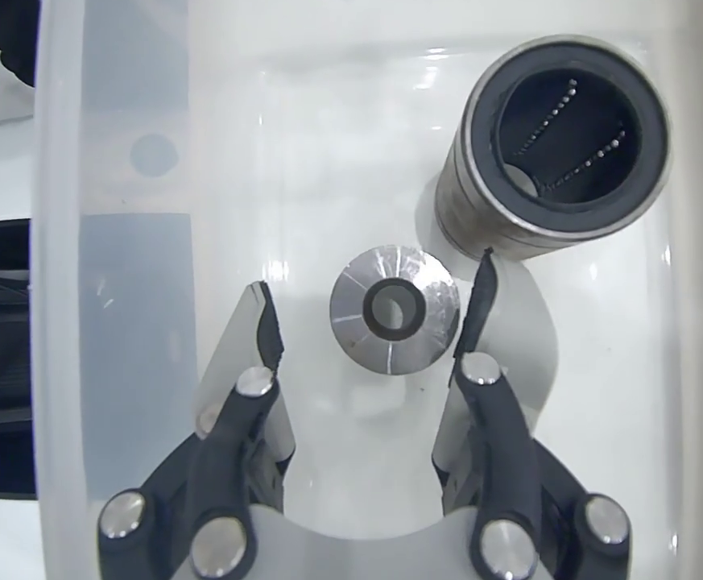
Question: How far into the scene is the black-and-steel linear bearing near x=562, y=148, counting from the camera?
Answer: 11.5 centimeters

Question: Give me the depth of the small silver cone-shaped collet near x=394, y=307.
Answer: 11.2 centimeters

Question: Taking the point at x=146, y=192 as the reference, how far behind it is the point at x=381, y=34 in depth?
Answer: 5.4 centimeters

